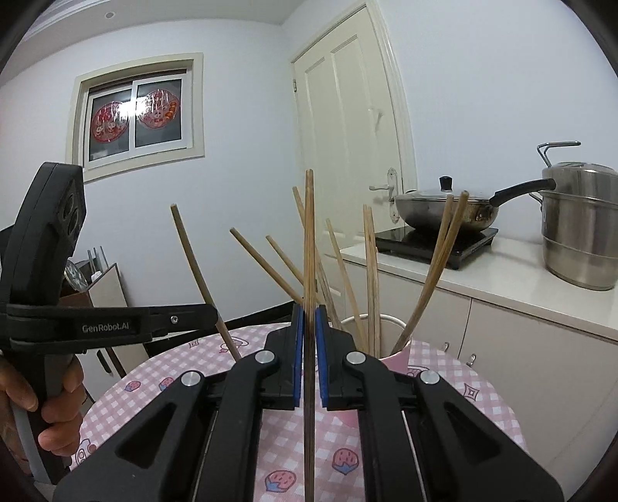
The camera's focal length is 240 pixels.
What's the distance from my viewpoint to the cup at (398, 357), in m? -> That's 0.18 metres.
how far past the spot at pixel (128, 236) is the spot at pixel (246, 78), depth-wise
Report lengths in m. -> Just about 0.18 metres.
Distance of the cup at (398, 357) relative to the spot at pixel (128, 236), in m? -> My estimate is 1.60 metres.
